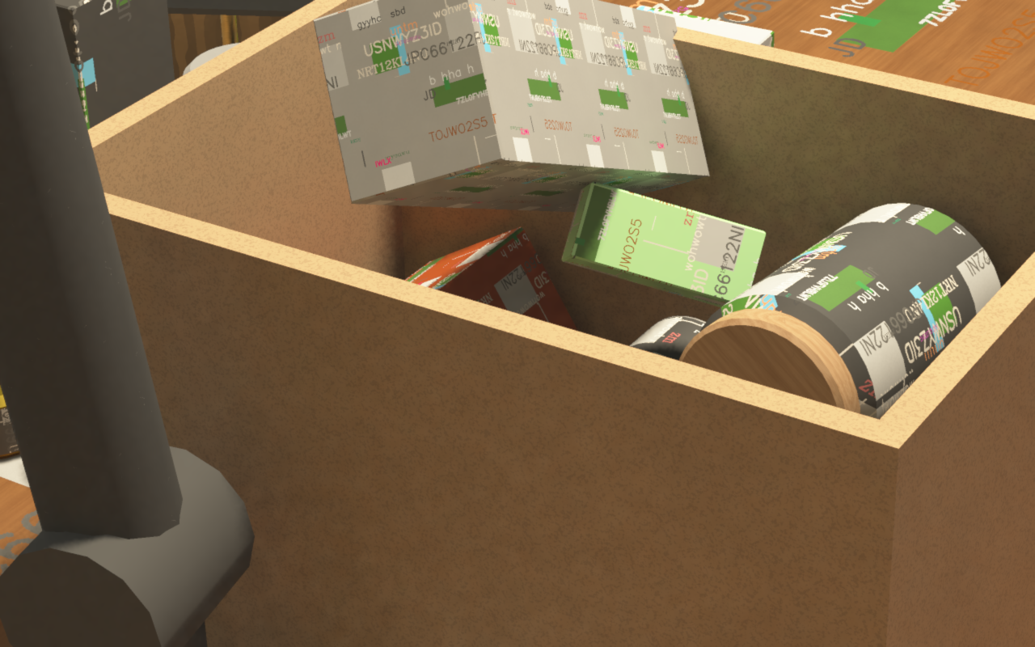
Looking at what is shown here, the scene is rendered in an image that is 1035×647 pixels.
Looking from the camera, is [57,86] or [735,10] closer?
[57,86]

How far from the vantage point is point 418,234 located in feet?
3.93

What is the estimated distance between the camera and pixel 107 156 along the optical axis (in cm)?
99.5

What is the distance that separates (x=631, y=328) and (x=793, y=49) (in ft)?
1.62

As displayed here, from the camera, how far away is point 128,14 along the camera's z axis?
1200 mm

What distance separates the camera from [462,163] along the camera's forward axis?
2.949 feet

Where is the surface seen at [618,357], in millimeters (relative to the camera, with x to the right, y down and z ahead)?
(34, 11, 836)

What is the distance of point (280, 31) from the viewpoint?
108.3 centimetres

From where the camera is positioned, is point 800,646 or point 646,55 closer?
point 800,646

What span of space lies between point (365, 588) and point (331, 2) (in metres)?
0.29

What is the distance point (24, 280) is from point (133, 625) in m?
0.13

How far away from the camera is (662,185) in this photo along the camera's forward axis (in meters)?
1.07

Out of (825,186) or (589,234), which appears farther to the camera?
(825,186)

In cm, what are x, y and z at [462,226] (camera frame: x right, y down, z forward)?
(-2.6, -4.6, 118.0)

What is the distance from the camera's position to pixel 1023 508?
919 millimetres

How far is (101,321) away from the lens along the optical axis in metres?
0.84

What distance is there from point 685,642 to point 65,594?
0.718 feet
